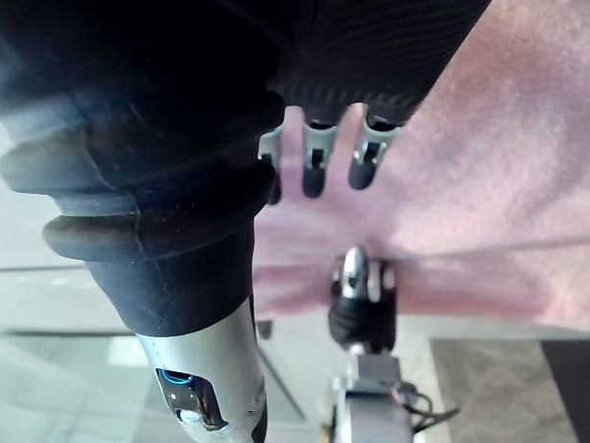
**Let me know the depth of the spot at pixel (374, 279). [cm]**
Approximately 31.1cm.

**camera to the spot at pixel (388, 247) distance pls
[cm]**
Approximately 30.2cm.

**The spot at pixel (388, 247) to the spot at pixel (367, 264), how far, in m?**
Approximately 0.028m.

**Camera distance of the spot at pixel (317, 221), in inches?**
Approximately 11.6in.

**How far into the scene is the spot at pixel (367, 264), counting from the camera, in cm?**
Approximately 30.5cm.

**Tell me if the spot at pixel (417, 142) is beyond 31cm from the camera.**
No.

